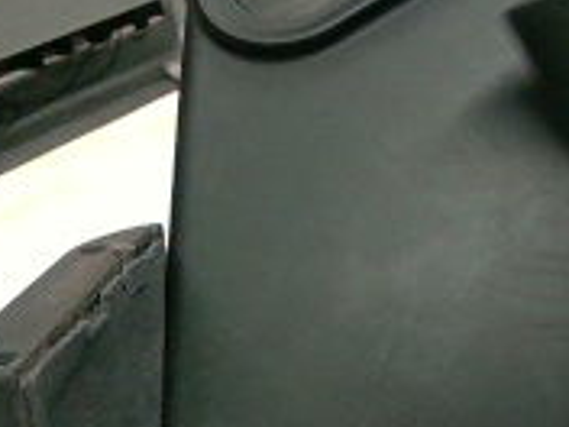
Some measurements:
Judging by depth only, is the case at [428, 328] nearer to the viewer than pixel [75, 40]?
Yes.
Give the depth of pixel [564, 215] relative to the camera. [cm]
8.8 cm.
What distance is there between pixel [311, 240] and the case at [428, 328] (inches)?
0.7 in.
